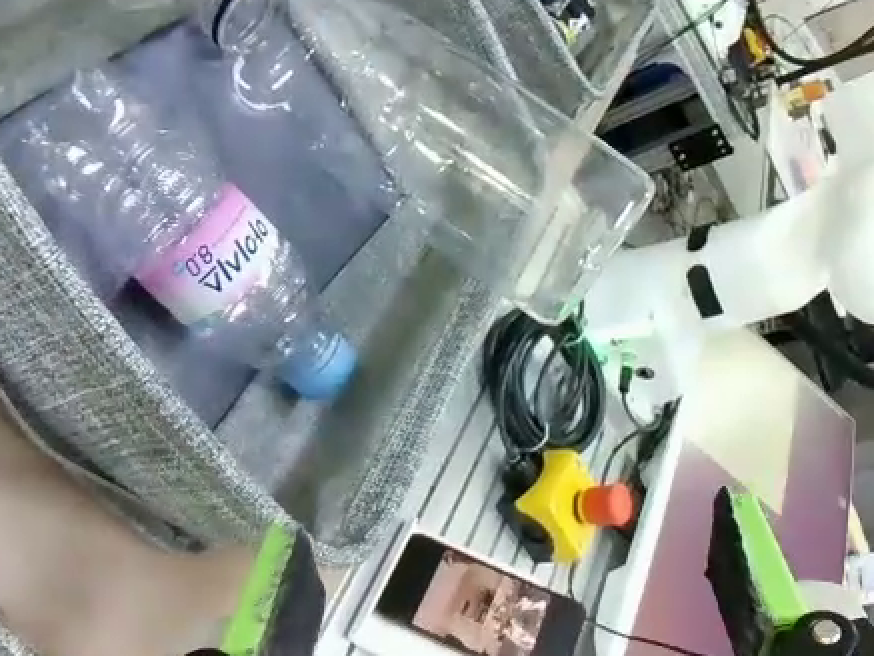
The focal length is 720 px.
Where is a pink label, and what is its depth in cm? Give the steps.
Position in the image: (205, 275)
Endpoints: (167, 307), (261, 213)
Apparent size = sqrt((261 - 167)^2 + (307 - 213)^2) = 133 px
Real size: about 5.2 cm
Depth = focal length * real size / apparent size = 720 * 5.2 / 133 = 28.2 cm
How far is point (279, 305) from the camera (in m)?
0.291
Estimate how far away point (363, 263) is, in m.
0.379
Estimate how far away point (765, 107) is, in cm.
179.4
